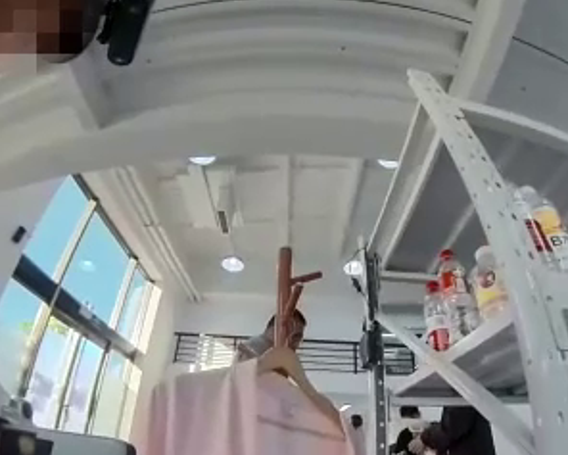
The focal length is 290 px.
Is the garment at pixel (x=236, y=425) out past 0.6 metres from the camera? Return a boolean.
False
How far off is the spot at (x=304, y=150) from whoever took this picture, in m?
1.61 metres
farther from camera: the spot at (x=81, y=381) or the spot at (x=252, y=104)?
The spot at (x=81, y=381)
